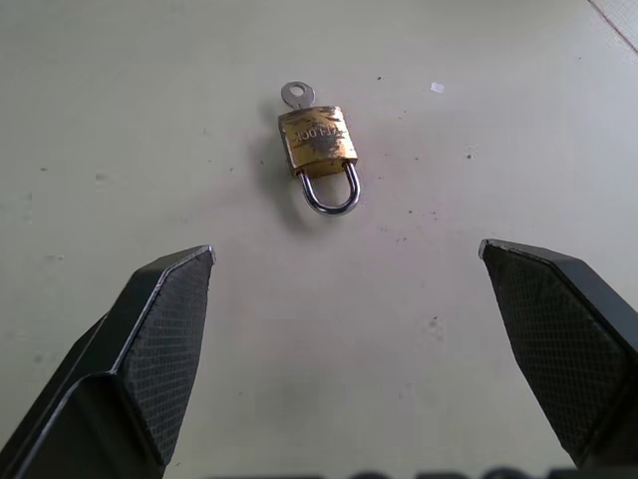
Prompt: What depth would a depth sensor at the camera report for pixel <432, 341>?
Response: About 5.0 in.

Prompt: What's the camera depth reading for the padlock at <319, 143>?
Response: About 5.6 in.

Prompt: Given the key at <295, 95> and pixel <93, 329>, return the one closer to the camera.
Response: Pixel <93, 329>.

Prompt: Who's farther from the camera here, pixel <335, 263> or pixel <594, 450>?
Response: Pixel <335, 263>.

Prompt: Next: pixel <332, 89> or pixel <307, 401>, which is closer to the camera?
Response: Pixel <307, 401>.

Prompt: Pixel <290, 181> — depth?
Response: About 5.8 in.

